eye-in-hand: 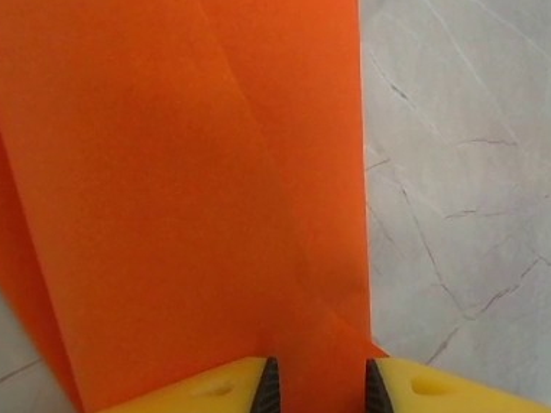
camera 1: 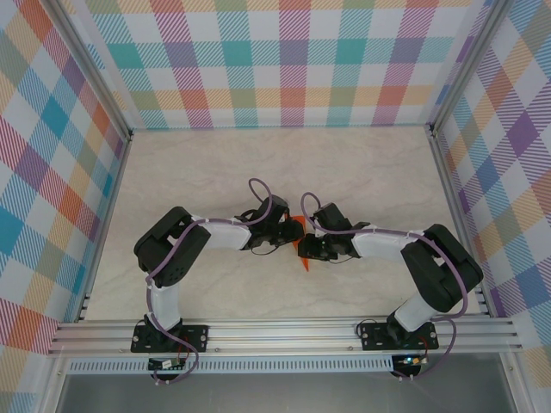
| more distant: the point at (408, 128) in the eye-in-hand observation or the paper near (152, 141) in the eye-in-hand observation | point at (408, 128) in the eye-in-hand observation |
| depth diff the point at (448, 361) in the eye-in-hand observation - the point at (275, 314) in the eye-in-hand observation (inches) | 1.5 |
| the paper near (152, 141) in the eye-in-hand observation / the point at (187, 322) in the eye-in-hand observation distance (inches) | 1.1 |
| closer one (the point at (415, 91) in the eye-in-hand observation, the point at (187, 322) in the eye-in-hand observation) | point at (187, 322) in the eye-in-hand observation |
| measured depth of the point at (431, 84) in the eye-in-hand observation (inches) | 4.6 |
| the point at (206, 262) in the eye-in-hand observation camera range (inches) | 3.5 |
